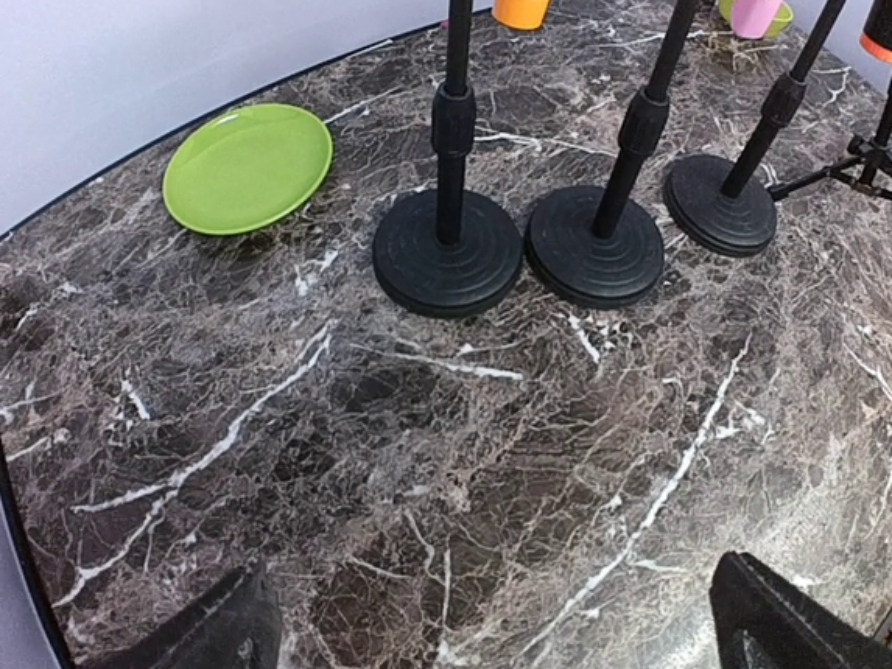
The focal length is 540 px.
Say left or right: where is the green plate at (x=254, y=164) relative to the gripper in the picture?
Left
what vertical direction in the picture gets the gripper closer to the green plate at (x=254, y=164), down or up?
Up
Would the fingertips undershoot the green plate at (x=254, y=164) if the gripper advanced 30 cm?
Yep
